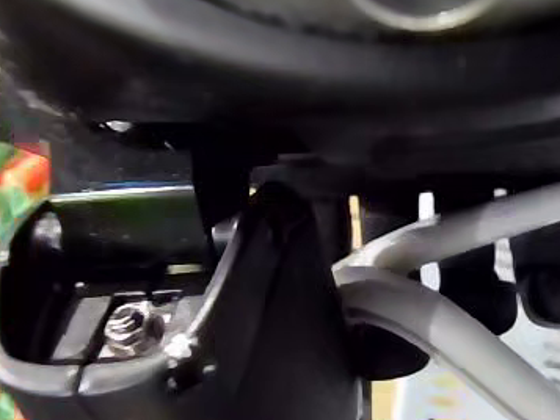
Query: Report the depth value at the surface at (44, 143).
Result: 7 cm
Query: Report the depth value at the surface at (237, 210).
Result: 7 cm
Query: Report the depth value at the surface at (443, 232).
Result: 9 cm
Query: Report the depth value at the surface at (341, 364).
Result: 8 cm
Query: Report the depth value at the surface at (551, 33).
Result: 5 cm
Query: Report the depth value at the surface at (331, 416).
Result: 7 cm
Query: Guess how far the surface at (543, 389) is from the lens.
Result: 9 cm
Query: Measure the surface at (341, 364) to the surface at (44, 143), straight line.
Result: 5 cm
